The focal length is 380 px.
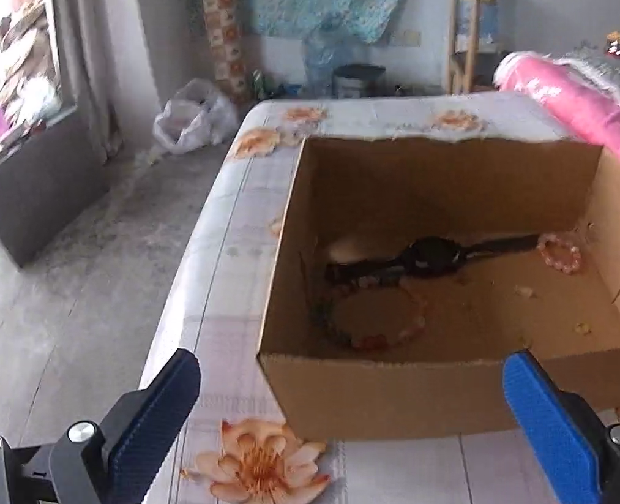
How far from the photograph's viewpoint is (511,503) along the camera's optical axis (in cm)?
17.5

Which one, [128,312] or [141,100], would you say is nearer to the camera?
[128,312]

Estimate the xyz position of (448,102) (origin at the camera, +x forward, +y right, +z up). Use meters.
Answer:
(0.650, 0.261, 0.290)

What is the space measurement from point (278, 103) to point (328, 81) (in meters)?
1.22

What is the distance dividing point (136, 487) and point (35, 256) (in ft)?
5.01

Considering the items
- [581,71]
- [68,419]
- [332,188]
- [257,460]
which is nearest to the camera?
[257,460]

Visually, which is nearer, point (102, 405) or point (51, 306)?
point (102, 405)

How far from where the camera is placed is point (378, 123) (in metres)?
0.59

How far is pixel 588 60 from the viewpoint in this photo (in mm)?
625

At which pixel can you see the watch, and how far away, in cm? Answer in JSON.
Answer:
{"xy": [430, 259], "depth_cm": 32.3}

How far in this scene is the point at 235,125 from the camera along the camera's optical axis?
1.64 m

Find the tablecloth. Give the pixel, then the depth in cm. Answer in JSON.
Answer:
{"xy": [396, 501], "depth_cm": 19.4}

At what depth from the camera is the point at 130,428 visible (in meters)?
0.07

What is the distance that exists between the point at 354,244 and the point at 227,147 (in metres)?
1.36

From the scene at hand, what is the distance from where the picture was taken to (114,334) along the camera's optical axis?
0.90m

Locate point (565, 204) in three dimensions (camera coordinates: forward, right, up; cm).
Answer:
(32.2, 26.3, 5.0)

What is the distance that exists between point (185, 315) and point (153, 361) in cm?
5.2

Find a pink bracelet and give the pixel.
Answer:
(562, 253)

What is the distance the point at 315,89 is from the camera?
186.0cm

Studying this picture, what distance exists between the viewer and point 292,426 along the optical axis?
0.22m

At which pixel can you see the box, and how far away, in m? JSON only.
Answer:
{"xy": [470, 391], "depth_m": 0.163}
